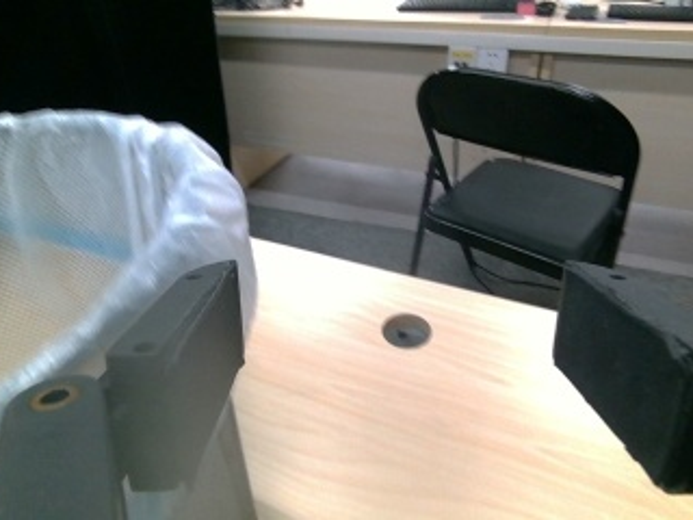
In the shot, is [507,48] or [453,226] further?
[507,48]

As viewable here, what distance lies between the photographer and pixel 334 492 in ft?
1.15

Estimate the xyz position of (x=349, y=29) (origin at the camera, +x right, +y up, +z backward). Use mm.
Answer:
(12, 777, -1579)

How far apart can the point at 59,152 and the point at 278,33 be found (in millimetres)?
1650

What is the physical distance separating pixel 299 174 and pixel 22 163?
219.0 cm

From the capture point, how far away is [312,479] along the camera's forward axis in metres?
0.36

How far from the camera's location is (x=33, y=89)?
1.54m

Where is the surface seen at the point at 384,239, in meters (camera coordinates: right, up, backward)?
(0.153, 0.082, -1.879)

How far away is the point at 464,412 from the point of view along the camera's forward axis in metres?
0.40

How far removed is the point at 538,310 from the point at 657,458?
451 millimetres

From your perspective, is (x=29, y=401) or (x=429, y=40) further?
(x=429, y=40)

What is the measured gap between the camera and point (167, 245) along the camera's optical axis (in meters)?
0.14

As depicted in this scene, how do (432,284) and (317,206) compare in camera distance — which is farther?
(317,206)

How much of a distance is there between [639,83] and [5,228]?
1509 mm

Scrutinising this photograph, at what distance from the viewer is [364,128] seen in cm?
177.0

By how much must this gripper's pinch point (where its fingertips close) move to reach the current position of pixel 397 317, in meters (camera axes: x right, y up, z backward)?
(0.043, -0.055, -0.389)

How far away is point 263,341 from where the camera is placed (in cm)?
48.5

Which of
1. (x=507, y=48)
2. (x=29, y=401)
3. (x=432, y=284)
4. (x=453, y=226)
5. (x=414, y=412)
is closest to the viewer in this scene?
(x=29, y=401)

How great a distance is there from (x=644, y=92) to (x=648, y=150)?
0.18 metres

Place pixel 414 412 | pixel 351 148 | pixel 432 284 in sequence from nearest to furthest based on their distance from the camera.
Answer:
1. pixel 414 412
2. pixel 432 284
3. pixel 351 148

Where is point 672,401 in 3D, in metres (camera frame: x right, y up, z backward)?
(0.048, -0.021, -0.068)

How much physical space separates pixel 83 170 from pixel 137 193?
45 mm

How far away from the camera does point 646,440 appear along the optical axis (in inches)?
2.91

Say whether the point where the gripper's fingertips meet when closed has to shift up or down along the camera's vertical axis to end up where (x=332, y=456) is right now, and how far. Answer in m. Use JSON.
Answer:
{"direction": "down", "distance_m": 0.150}

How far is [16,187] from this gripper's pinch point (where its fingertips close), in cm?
24.4

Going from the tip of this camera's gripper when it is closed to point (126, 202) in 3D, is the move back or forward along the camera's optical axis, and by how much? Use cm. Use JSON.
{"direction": "forward", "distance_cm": 13.0}

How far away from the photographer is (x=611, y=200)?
1123mm
